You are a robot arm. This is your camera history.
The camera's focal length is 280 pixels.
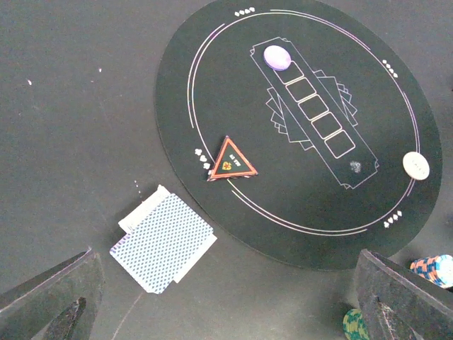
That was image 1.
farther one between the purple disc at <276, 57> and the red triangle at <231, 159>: The purple disc
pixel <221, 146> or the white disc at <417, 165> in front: Pixel <221, 146>
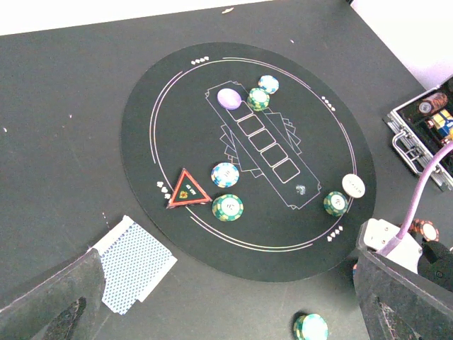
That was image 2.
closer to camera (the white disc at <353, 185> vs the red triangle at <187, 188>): The red triangle
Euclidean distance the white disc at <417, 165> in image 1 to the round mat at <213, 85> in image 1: 354 mm
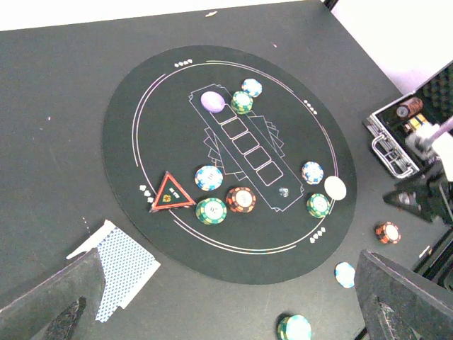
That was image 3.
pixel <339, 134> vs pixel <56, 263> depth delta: 268 mm
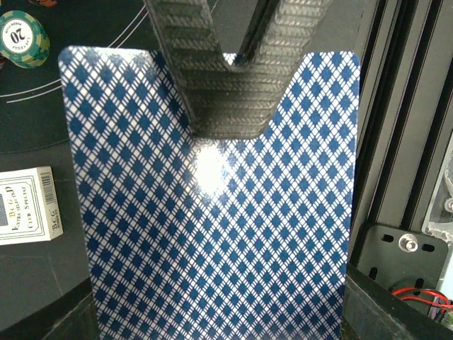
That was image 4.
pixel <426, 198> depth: 238 mm
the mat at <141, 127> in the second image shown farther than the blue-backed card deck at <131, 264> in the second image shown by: 116 mm
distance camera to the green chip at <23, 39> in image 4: 223 mm
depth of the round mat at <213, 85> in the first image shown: 408 mm
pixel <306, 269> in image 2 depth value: 428 mm
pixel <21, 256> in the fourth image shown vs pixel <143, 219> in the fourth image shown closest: Pixel <143, 219> in the fourth image shown
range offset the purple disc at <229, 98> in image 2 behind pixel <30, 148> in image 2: 132 mm
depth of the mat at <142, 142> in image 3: 446 mm
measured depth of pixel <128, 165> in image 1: 343 mm
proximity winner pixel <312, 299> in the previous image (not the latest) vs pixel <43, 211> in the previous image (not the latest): Pixel <43, 211> in the previous image (not the latest)
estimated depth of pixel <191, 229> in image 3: 411 mm
